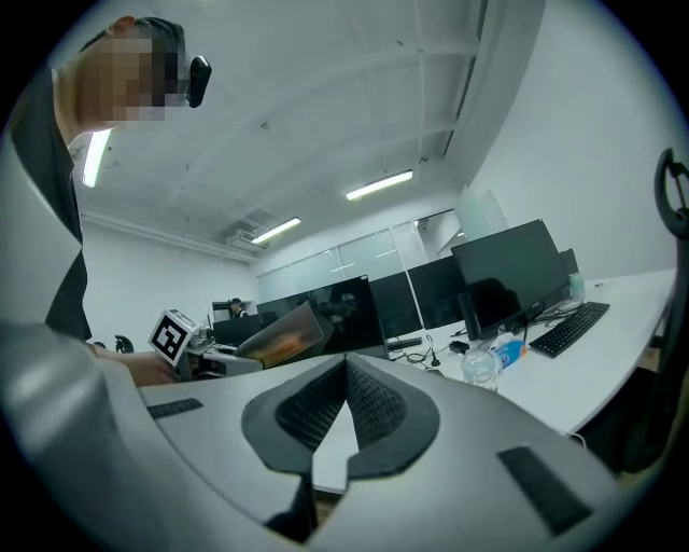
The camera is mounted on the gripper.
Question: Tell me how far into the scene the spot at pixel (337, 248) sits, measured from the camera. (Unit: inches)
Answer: 134.5 inches

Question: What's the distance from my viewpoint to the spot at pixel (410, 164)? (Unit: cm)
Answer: 308.8 centimetres

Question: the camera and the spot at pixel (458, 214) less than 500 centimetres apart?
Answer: yes

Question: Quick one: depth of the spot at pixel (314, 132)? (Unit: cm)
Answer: 200.1 centimetres

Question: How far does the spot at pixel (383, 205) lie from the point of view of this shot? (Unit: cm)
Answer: 321.2 centimetres

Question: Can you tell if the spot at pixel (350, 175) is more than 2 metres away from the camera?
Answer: yes

